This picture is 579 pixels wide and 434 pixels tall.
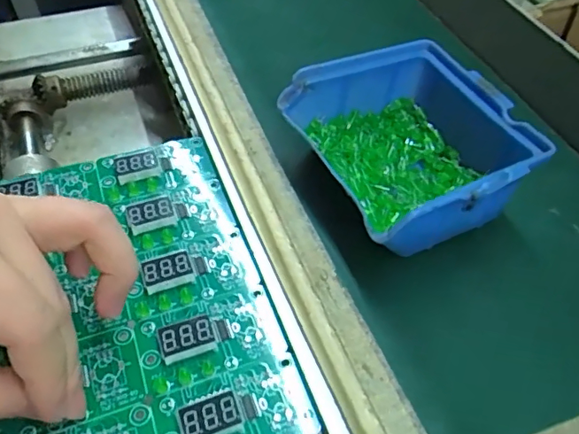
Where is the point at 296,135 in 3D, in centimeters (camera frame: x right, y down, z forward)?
(0.4, -4.5, 29.0)

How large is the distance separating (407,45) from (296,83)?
0.224 ft

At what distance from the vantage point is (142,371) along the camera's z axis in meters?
0.224

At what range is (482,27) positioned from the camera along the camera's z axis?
0.358 meters

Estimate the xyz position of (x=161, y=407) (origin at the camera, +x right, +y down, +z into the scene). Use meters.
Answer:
(-0.053, 0.079, 0.215)

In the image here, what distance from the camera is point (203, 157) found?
30.7 centimetres

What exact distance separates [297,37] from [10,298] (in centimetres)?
28.7

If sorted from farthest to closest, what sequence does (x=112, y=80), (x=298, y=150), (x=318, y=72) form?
(x=112, y=80) → (x=298, y=150) → (x=318, y=72)

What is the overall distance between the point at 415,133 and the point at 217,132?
0.377ft

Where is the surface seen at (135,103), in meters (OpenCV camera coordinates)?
(-0.147, -0.109, 0.496)

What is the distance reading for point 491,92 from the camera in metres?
0.258

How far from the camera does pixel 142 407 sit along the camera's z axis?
0.215m

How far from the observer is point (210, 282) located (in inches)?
9.99

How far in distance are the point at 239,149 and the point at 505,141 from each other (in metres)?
0.139

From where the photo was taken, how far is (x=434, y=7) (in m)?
0.396

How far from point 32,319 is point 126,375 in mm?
63

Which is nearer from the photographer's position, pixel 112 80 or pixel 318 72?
pixel 318 72

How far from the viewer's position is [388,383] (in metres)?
0.209

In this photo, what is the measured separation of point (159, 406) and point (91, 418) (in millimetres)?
27

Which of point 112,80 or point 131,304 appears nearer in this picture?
point 131,304

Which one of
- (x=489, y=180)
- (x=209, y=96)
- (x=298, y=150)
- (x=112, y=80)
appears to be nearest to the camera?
(x=489, y=180)

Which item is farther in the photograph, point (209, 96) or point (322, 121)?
point (209, 96)

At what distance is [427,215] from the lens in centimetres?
21.4
